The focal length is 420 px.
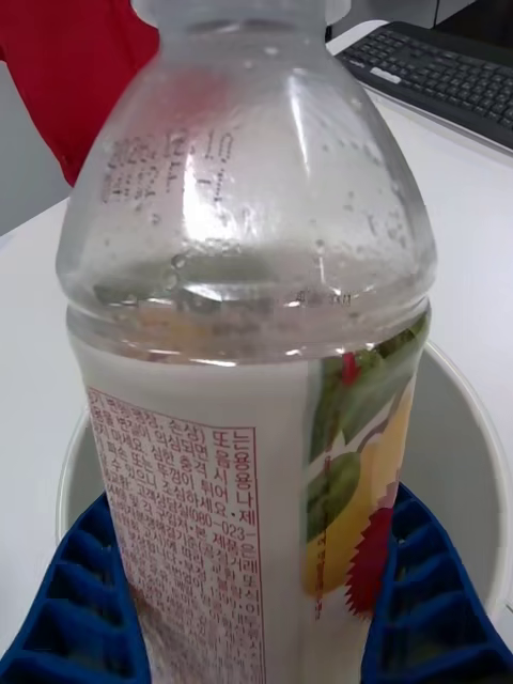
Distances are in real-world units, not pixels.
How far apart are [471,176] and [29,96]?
0.678m

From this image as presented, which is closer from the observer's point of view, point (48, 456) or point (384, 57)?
point (48, 456)

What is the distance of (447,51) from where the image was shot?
677mm

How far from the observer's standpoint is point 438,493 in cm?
23.7

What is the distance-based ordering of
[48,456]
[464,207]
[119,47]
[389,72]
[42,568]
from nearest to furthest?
[42,568]
[48,456]
[464,207]
[119,47]
[389,72]

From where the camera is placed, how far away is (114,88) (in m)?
0.645

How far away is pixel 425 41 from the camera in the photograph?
0.701 metres

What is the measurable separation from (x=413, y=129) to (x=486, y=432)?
577 mm

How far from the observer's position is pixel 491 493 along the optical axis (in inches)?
7.18

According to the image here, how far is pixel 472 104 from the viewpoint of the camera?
1.972 ft

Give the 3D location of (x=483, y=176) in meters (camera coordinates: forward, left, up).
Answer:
(0.554, -0.309, 0.225)

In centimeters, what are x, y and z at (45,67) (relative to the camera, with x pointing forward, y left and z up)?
(62.2, 31.0, 41.6)

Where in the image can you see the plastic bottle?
[246, 354]

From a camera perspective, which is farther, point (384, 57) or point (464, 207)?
point (384, 57)

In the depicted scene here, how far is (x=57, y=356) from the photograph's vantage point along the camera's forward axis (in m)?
0.522

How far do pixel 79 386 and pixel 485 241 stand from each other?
51.9cm

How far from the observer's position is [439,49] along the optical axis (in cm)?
68.4

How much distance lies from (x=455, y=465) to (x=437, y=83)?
25.68 inches
